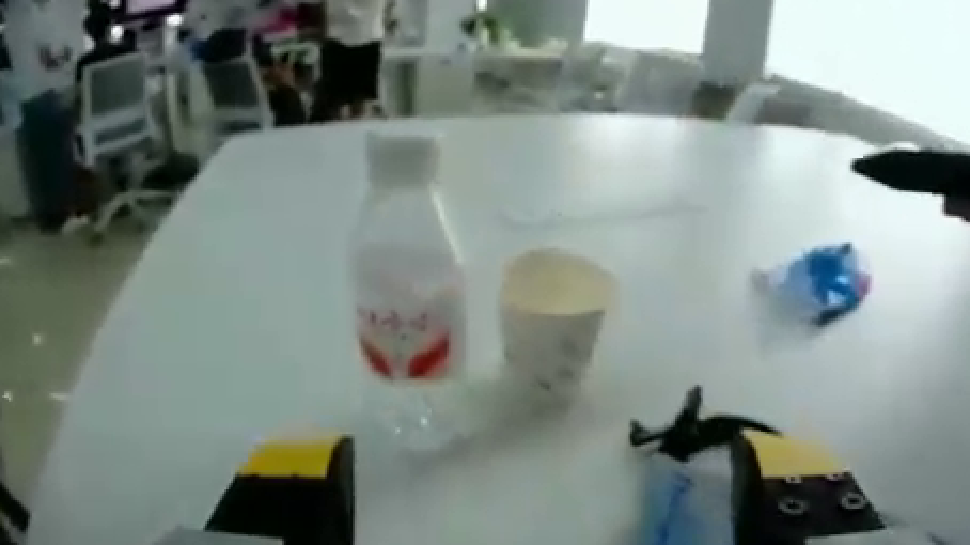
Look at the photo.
Question: I'd like to know the width of the paper cup at (556, 293).
Answer: The paper cup at (556, 293) measures 59 mm across.

Question: Range to the small blue packet at (823, 283)?
Answer: The small blue packet at (823, 283) appears at a camera distance of 419 mm.

Question: Figure out the length of the paper cup at (556, 293).
Answer: Judging from the image, the paper cup at (556, 293) is about 99 mm long.

